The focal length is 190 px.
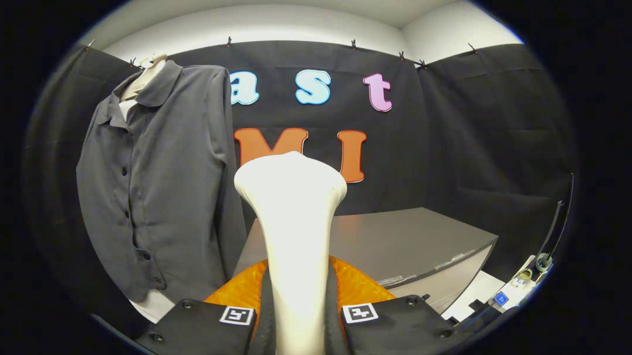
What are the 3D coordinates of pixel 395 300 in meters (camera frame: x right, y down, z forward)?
(0.040, 0.067, 0.068)

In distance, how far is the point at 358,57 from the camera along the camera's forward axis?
1037 millimetres

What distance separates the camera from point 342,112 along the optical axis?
104.6 cm

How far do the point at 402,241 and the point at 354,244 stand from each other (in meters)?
0.11

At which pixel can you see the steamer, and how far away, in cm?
(293, 219), 11.8 cm

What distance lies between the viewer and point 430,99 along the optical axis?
109.1cm

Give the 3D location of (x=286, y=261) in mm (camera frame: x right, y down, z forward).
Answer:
(-17, 59, 105)

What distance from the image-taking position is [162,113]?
25.9 centimetres

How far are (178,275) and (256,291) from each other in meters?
0.33

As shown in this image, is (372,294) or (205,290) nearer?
(372,294)

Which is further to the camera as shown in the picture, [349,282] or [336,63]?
[336,63]

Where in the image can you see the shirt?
[160, 178]

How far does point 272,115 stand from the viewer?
0.98 metres

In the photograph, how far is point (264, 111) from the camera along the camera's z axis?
0.97m

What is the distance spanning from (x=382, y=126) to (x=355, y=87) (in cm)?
31.9

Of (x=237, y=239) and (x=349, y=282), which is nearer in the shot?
(x=349, y=282)

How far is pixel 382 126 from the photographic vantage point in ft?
3.60

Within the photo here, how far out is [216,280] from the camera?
282mm

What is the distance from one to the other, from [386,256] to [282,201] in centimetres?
29.0
